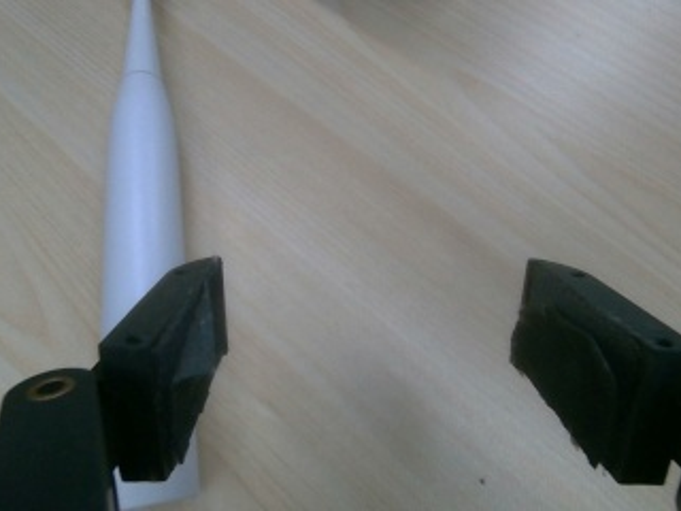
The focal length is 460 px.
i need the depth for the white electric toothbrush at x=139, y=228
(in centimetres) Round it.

15 cm

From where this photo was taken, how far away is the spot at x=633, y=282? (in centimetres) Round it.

17 cm

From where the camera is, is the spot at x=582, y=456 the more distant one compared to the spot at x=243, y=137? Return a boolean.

false

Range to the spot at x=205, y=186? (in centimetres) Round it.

18 cm

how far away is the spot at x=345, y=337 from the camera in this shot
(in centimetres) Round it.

16 cm

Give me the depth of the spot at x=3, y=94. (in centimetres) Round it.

19 cm

